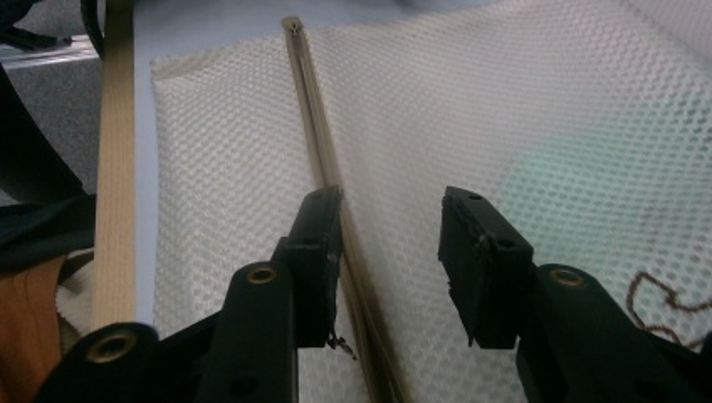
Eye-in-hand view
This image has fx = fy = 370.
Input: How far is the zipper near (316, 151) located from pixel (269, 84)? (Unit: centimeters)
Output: Roughly 4.5 centimeters.
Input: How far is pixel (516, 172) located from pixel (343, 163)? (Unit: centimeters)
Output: Roughly 7.8 centimeters.
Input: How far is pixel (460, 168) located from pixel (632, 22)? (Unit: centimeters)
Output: Roughly 12.4 centimeters.
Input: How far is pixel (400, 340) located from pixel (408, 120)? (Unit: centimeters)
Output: Roughly 10.1 centimeters.
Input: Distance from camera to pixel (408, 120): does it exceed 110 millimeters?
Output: Yes.
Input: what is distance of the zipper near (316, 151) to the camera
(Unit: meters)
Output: Roughly 0.168 meters.
